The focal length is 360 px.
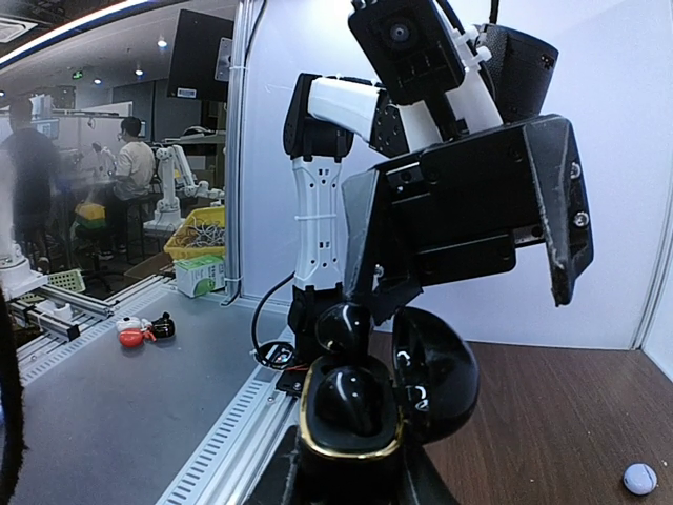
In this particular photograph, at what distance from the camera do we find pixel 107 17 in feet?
9.619

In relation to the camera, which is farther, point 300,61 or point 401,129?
point 300,61

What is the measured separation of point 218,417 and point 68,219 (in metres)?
3.409

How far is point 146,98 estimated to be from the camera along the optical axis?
3277mm

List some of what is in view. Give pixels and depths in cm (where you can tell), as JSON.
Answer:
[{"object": "distant person", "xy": [134, 166], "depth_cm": 279.9}, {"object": "pale earbud", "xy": [639, 479]}, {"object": "worktop", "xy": [547, 421], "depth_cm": 44.0}]

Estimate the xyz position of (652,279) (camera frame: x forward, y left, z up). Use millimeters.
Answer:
(625, -743, -70)

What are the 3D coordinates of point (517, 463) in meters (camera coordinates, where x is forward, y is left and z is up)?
(0.366, -0.228, -0.276)

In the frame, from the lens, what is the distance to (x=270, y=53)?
26.48 inches

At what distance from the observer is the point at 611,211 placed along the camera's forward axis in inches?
24.36

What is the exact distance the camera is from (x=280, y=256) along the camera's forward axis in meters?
0.786

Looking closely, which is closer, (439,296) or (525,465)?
(525,465)

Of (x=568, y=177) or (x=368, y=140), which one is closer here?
(x=568, y=177)

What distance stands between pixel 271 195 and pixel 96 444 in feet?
1.906

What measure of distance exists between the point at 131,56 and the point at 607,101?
444.9cm

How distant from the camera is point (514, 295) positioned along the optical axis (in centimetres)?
70.4

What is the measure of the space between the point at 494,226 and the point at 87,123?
4034mm

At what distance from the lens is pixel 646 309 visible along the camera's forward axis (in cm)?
64.1

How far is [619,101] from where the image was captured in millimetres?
554
